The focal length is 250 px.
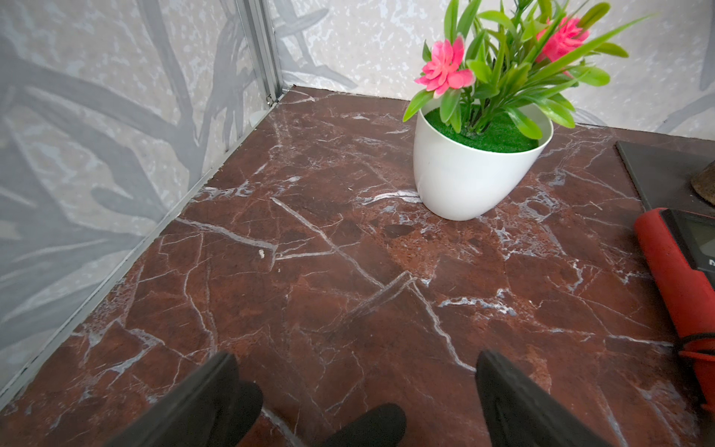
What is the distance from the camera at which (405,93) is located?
0.405 m

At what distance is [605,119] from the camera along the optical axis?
363mm

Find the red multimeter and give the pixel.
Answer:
(681,270)

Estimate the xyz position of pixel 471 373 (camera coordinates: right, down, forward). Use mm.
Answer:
(74, 90, 160)

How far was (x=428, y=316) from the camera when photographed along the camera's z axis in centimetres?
18.2

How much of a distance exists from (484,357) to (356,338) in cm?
9.8

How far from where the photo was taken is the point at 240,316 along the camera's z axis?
0.594 feet

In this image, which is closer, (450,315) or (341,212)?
(450,315)

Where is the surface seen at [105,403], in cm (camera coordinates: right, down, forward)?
(-14.9, 10.2, 14.9)

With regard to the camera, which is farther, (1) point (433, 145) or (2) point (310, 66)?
(2) point (310, 66)

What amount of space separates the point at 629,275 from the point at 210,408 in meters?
0.295

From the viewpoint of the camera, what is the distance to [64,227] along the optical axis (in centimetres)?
21.4

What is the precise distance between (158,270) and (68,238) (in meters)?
0.094

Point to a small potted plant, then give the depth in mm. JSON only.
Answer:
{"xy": [476, 170], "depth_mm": 173}

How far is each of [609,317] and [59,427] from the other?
1.175 ft

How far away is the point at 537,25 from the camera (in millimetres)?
133

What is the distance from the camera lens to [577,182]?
270 mm

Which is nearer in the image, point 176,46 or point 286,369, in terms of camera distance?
point 286,369

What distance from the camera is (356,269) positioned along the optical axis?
20.5cm
